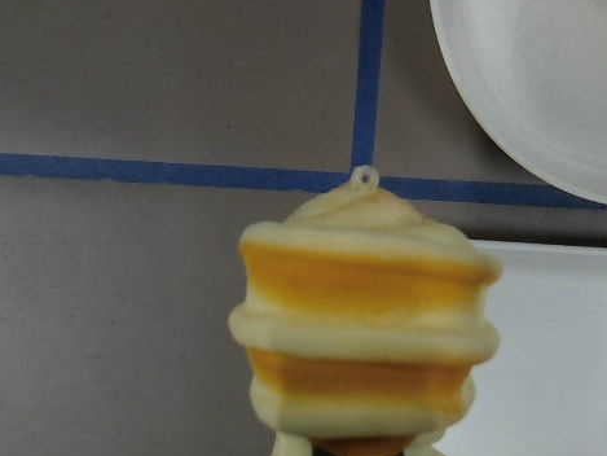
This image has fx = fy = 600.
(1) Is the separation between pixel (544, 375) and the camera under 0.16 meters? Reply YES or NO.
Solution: NO.
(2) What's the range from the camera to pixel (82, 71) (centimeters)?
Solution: 27.2
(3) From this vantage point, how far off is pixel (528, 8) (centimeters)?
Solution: 26.0
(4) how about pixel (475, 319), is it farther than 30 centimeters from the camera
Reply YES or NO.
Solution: NO.
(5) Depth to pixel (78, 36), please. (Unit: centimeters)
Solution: 26.9
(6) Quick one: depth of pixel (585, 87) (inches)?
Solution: 10.5
